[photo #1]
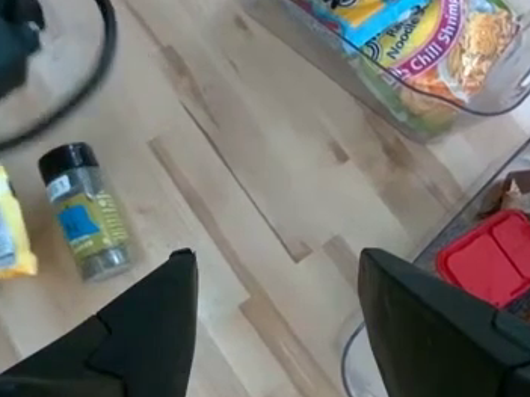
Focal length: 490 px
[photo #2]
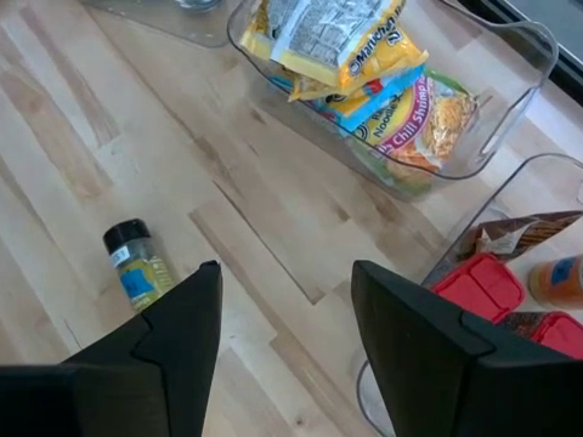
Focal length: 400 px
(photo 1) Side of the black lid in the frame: left.
